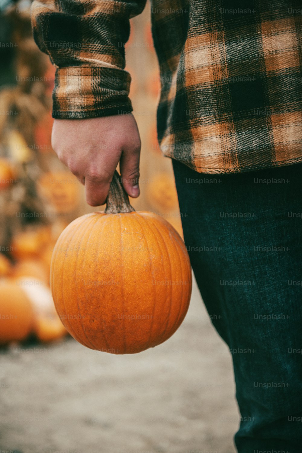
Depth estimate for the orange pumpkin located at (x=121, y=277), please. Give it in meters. 0.814 m.
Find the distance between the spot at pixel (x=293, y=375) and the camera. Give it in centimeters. 77.1 cm.
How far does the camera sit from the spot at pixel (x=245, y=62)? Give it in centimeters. 75.5 cm.
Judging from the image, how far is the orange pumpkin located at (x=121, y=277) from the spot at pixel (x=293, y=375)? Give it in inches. 9.9 in.
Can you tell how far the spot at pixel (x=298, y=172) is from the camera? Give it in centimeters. 77.3 cm.
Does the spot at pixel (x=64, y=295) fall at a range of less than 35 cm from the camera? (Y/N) N.
